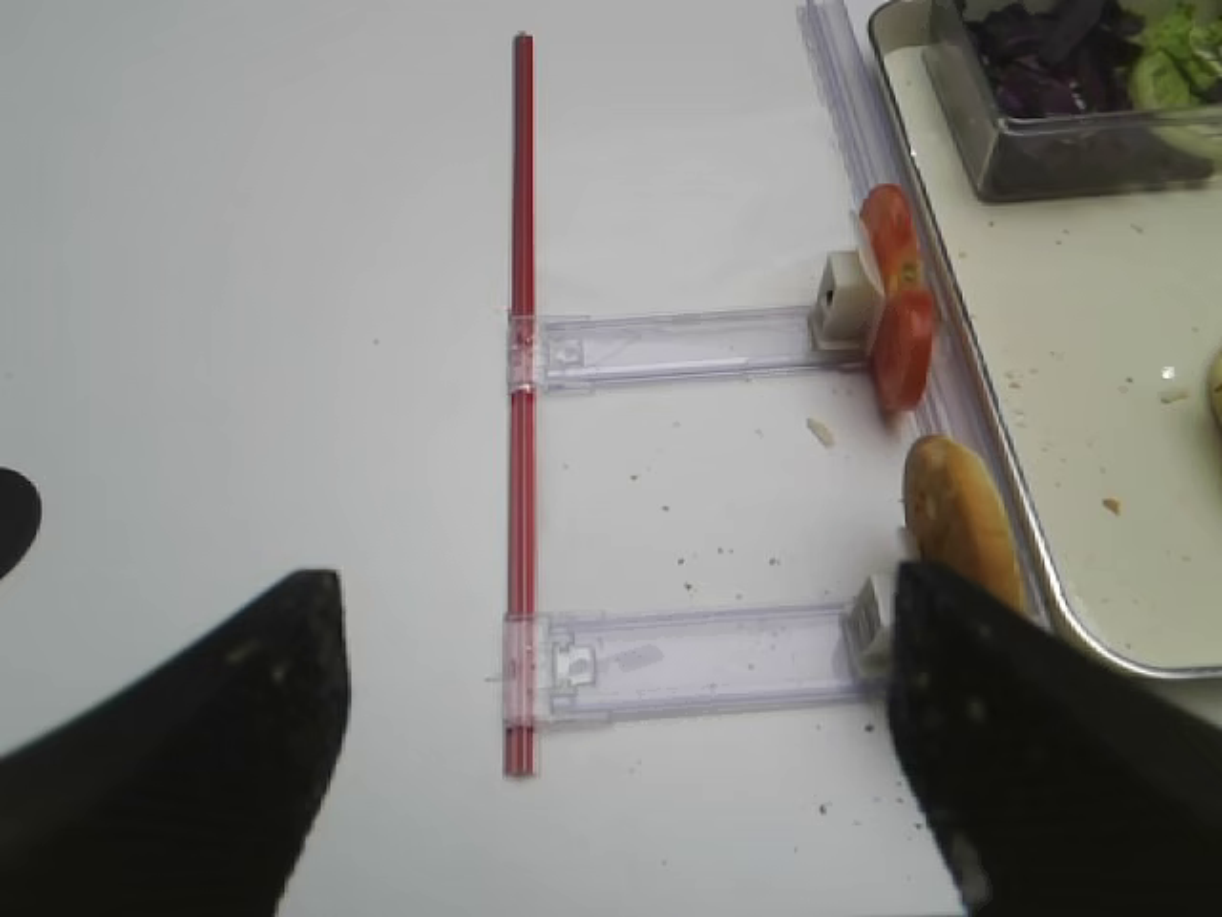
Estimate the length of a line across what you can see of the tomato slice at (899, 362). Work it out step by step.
Actual size: about 4.7 cm
Opposite edges: (893, 412), (909, 289)
Size in pixels = sqrt((909 - 893)^2 + (412 - 289)^2) = 124 px
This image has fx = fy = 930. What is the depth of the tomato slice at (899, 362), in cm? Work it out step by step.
Distance from the camera = focal length * actual size / size in pixels = 930 * 4.7 / 124 = 35.2 cm
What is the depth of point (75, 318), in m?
0.431
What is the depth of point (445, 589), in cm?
35.0
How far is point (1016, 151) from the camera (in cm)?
41.9
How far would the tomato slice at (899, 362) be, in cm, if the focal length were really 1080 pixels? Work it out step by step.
Distance from the camera = focal length * actual size / size in pixels = 1080 * 4.7 / 124 = 40.9 cm
